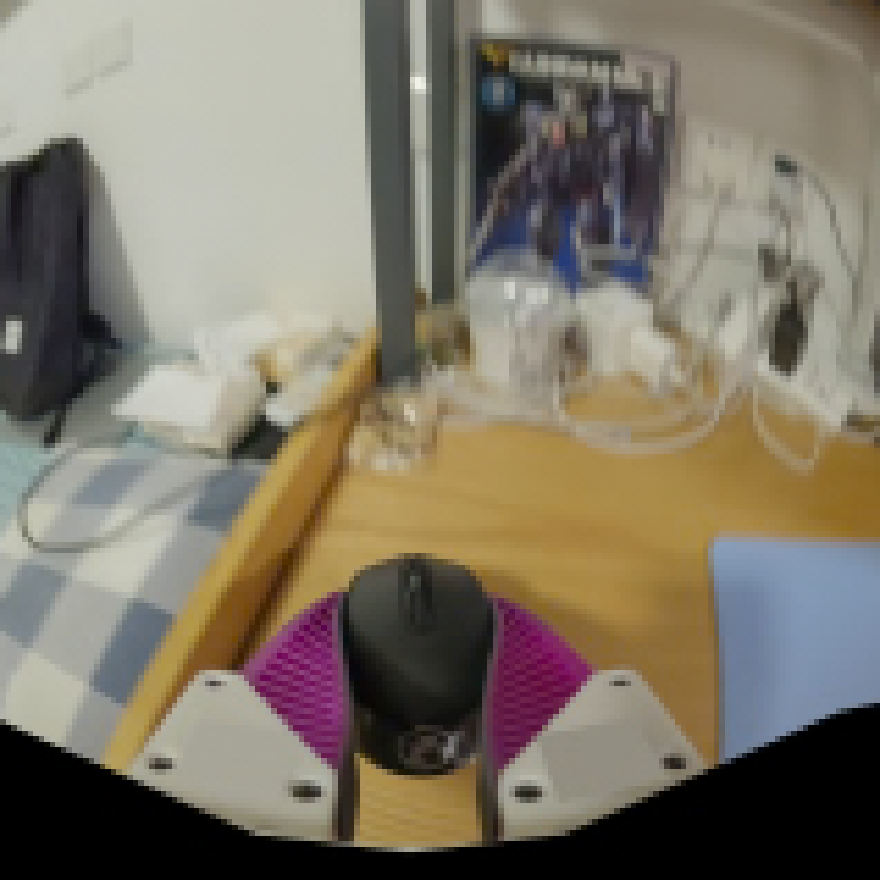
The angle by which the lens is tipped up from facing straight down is 47 deg.
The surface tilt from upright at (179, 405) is 85 deg.
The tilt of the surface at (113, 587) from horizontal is 6 deg.
